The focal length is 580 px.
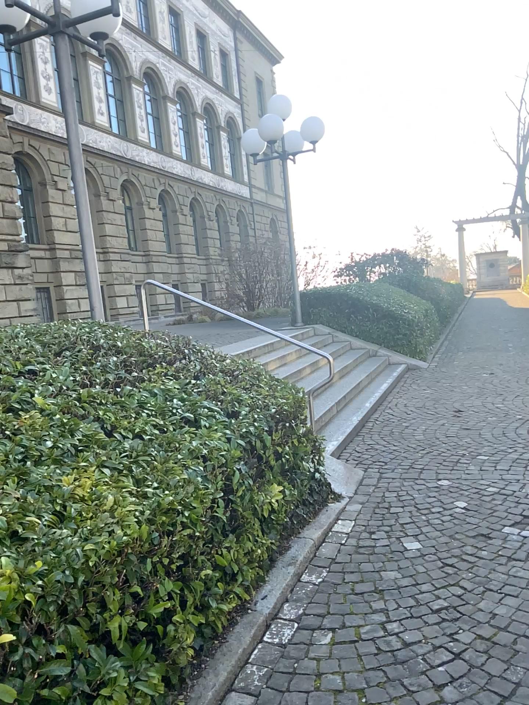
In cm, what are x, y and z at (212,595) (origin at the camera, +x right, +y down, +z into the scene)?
(-23, 111, 260)

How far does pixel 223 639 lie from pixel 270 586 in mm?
505

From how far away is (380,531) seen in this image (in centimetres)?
377

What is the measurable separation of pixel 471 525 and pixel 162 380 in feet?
7.08

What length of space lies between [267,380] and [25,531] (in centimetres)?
253

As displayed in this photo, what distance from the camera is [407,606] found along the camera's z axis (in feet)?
9.39

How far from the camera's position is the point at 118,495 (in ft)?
7.47

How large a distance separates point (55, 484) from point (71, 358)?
4.26 ft

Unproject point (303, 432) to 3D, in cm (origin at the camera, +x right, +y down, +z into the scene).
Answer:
(29, 63, 422)

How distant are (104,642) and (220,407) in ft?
5.64

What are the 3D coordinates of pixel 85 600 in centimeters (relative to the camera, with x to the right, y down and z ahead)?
(-57, 82, 188)

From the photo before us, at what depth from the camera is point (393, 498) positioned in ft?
14.1

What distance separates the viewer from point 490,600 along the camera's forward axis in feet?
9.34

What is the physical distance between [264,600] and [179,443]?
91cm

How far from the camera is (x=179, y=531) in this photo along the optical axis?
2.43m

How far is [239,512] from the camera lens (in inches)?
118

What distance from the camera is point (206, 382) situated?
3785 millimetres

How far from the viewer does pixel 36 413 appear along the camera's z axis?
255cm
